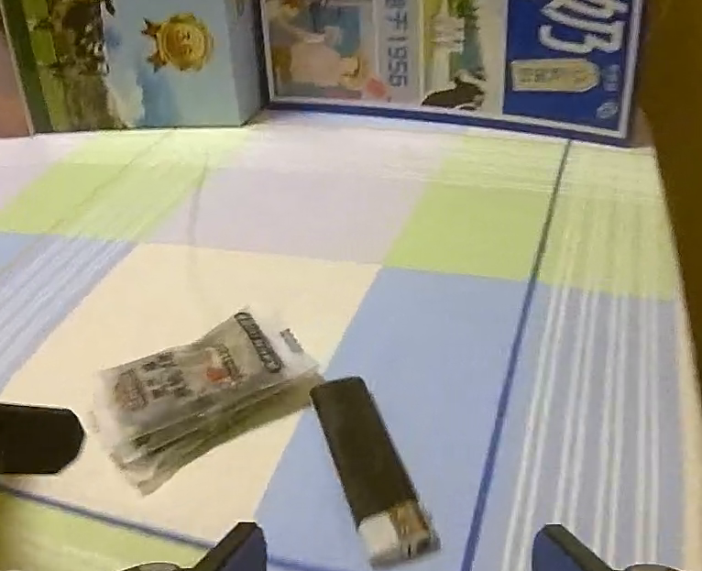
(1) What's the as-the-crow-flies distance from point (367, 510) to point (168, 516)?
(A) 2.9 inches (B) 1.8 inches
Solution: A
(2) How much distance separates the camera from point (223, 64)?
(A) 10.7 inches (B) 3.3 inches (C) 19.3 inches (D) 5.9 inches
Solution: C
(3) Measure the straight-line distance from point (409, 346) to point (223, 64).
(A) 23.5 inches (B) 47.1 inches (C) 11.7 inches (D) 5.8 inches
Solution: C
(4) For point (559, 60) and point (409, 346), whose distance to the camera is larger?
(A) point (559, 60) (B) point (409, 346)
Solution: A
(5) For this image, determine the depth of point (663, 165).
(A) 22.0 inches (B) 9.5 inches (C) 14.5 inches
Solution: A
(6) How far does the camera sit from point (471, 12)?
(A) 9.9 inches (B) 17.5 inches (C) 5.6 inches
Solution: B
